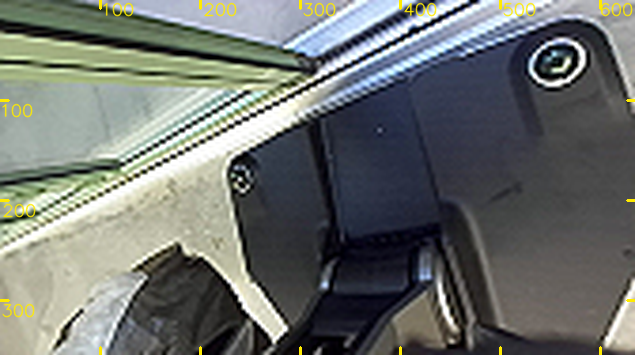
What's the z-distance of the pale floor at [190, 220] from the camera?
Around 1290 millimetres
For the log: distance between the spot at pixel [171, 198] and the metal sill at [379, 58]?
Around 952 millimetres
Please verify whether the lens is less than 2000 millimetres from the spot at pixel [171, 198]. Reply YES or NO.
YES
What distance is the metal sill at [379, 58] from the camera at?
Around 771 millimetres
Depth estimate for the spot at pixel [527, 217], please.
Around 436 millimetres
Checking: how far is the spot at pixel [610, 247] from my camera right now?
Around 400 millimetres
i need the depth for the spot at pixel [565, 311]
Around 422 millimetres
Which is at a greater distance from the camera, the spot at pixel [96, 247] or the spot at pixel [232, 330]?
The spot at pixel [96, 247]
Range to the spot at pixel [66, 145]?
Around 1461 millimetres
